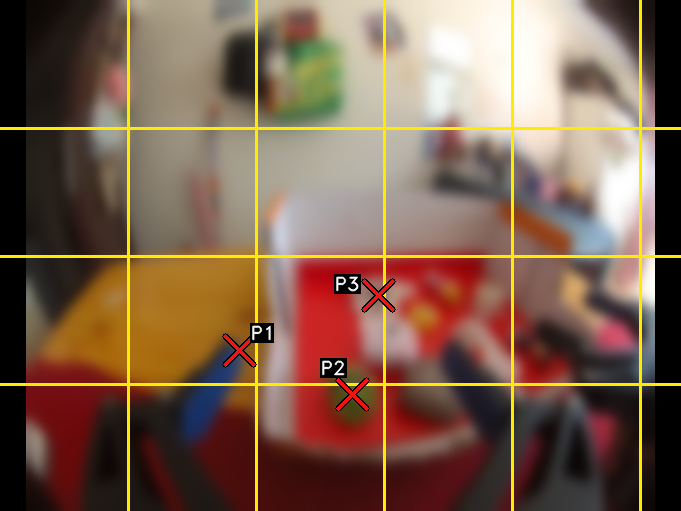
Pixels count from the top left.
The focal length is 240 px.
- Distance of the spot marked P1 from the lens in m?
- 0.103 m.
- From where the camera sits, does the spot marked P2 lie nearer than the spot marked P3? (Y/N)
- Y.
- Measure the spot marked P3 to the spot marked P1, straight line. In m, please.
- 0.162 m.
